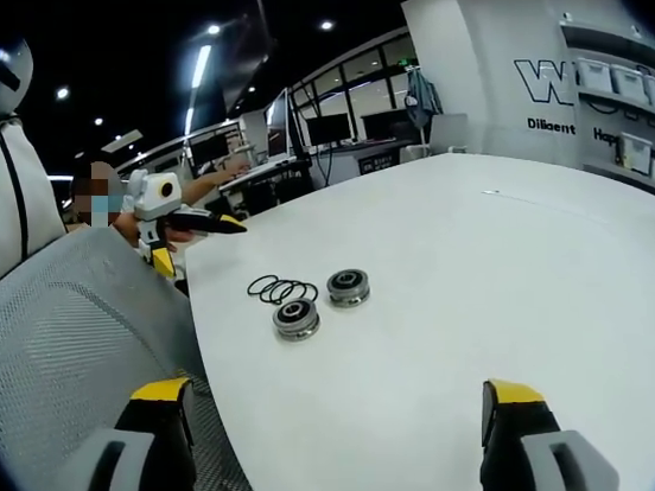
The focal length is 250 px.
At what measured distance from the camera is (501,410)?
5.9 cm

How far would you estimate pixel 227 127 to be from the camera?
4.926 metres

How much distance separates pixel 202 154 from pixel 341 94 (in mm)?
2592

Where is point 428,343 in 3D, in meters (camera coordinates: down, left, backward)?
(0.074, -0.078, -0.172)

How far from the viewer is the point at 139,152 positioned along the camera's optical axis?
4.217m

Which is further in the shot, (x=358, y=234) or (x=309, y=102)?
(x=309, y=102)

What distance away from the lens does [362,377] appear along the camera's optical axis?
15.9 cm

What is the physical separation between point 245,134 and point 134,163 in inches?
103.63

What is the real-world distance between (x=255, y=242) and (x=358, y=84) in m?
4.188

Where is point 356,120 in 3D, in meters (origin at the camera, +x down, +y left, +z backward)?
(-2.191, -0.494, -3.983)

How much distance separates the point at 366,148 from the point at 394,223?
6.460ft

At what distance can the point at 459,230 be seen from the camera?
328mm

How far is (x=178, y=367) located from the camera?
0.716 ft

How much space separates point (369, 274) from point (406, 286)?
50 millimetres

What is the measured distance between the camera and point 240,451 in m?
0.117

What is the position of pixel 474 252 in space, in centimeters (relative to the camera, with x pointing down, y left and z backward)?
(0.5, -17.8, -26.9)

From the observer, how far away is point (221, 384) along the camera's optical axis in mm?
176

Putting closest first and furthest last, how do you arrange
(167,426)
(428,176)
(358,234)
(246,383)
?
(167,426) < (246,383) < (358,234) < (428,176)

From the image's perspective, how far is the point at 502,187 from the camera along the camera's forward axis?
470 mm

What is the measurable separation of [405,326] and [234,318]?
0.184m

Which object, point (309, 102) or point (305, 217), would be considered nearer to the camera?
point (305, 217)

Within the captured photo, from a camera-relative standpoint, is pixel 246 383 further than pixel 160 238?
No

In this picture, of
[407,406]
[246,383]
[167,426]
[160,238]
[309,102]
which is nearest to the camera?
[167,426]
